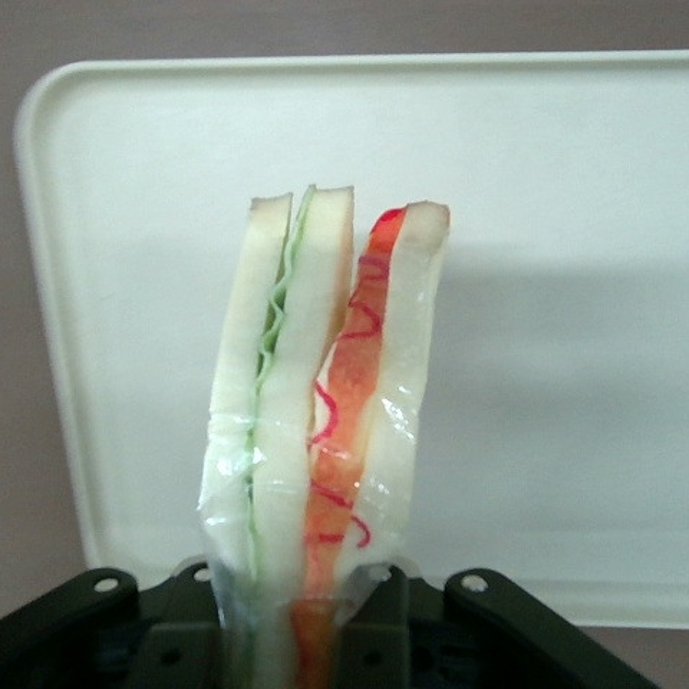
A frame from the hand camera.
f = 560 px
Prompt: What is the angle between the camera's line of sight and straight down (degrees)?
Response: 17

